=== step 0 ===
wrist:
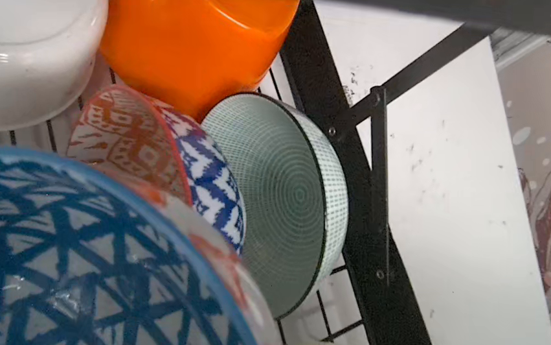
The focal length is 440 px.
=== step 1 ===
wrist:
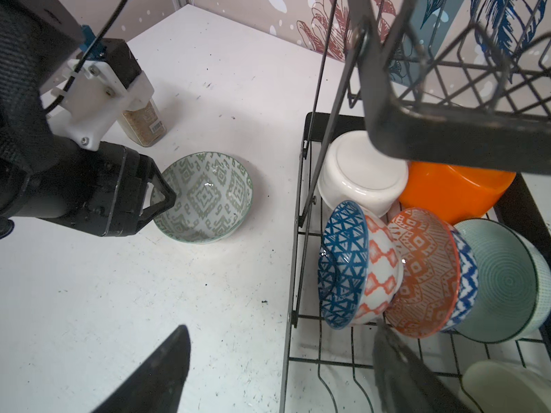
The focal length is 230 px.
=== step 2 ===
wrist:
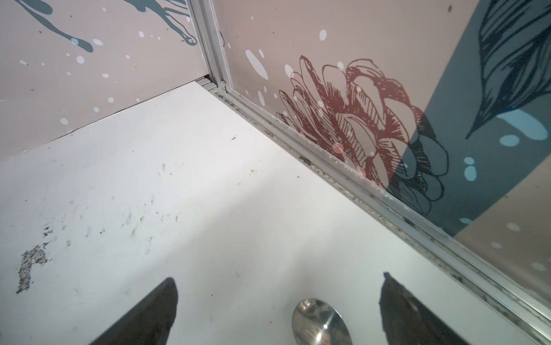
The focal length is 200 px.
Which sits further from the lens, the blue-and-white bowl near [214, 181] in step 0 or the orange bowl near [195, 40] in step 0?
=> My answer is the orange bowl.
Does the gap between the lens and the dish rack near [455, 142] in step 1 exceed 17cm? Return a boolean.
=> False
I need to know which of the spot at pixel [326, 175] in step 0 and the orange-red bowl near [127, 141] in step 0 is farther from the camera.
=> Probably the spot at pixel [326, 175] in step 0.
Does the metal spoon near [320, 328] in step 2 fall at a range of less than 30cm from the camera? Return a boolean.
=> True
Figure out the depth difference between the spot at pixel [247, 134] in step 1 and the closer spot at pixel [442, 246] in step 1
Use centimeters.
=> Around 15.4cm deeper.
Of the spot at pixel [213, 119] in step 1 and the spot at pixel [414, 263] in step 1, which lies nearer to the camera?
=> It's the spot at pixel [414, 263] in step 1.
